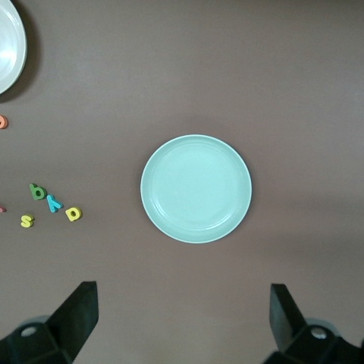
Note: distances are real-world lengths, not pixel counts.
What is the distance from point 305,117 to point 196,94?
0.20 m

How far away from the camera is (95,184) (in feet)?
1.89

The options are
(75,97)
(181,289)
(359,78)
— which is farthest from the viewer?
(181,289)

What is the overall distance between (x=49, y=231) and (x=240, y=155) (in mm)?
407

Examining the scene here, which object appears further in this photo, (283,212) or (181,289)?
(181,289)

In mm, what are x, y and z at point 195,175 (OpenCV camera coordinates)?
(25, -12, 541)

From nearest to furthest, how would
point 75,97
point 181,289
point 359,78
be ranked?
1. point 359,78
2. point 75,97
3. point 181,289

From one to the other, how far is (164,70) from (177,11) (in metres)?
0.10

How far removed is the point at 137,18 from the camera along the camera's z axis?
0.51 m

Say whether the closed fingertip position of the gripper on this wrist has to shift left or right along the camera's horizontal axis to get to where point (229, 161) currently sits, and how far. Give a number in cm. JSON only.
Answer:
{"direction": "right", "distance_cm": 8.2}

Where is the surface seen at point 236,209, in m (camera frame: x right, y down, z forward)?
(0.100, 0.050, 0.535)

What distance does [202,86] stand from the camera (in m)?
0.52

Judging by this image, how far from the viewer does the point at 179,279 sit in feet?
1.93

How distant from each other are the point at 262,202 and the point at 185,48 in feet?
1.01

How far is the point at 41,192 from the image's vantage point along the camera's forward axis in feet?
1.92

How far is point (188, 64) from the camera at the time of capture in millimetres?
511

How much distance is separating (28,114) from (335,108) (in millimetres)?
558

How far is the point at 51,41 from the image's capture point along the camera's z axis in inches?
21.13

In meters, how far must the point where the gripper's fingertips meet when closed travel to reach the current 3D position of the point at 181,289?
0.46

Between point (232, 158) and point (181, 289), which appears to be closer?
point (232, 158)

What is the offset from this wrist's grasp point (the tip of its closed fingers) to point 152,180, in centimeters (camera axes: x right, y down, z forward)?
(-5.5, -6.4, 38.3)

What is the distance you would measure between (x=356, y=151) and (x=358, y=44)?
0.18 m

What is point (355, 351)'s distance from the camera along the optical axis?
96 millimetres

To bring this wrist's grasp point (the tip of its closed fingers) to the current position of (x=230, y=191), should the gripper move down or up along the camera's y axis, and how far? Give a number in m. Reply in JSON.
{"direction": "up", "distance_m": 0.043}

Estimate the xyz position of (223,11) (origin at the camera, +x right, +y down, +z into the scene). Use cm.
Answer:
(7.0, -28.7, 48.8)

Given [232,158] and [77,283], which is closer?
[232,158]

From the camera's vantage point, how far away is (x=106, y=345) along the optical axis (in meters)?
0.64
